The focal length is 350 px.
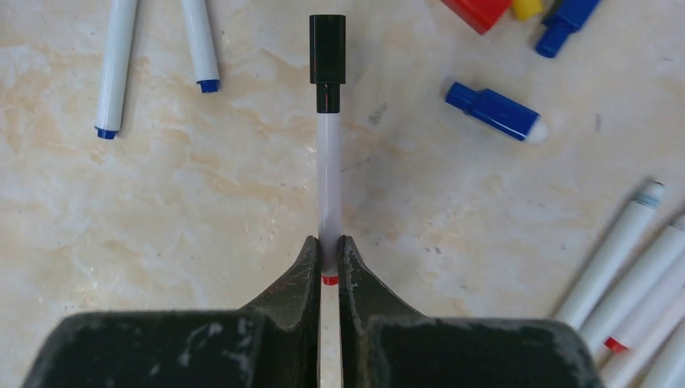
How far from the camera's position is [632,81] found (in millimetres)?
139

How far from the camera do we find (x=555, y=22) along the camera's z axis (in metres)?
0.129

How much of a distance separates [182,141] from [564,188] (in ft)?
0.573

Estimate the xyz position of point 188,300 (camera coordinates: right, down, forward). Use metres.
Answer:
(-0.082, 0.055, 0.184)

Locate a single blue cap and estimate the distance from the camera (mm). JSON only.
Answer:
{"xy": [492, 110], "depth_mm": 135}

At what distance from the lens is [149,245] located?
0.587 feet

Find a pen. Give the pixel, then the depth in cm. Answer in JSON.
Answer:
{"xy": [328, 178], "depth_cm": 13.3}

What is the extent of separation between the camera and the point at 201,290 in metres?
0.182

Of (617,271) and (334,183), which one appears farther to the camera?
(617,271)

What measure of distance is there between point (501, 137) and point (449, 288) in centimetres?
7.4

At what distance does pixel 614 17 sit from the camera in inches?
5.31

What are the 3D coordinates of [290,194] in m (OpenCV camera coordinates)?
(-0.025, -0.001, 0.165)

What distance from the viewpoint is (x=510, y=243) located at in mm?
159

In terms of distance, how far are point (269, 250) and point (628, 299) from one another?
0.538 feet

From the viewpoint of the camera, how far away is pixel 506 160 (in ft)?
0.495

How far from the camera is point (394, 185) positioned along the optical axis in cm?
15.9

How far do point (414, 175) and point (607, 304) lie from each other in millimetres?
104

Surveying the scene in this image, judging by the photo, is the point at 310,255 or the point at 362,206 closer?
the point at 310,255

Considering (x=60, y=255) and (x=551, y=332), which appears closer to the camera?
(x=551, y=332)
